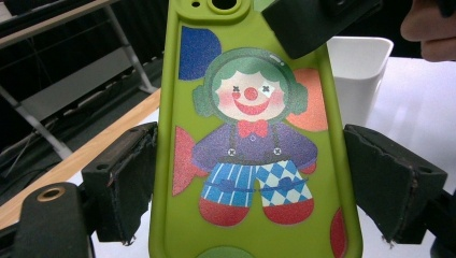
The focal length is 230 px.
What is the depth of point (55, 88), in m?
1.424
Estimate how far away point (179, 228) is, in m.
0.077
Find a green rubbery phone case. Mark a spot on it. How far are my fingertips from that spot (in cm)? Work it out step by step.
Where the fingertips would meet: pixel (247, 144), depth: about 11.4 cm
Green rubbery phone case: pixel (254, 200), depth: about 8.0 cm
Ahead = object depth - fingertip depth = 8.0 - 11.4 = -3.4 cm
Right of the fingertips: about -0.1 cm
Down from the fingertips: about 1.7 cm
Distance = sqrt(ahead^2 + right^2 + down^2) = sqrt((-3.4)^2 + (-0.1)^2 + 1.7^2) = 3.8 cm
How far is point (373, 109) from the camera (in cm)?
33.1
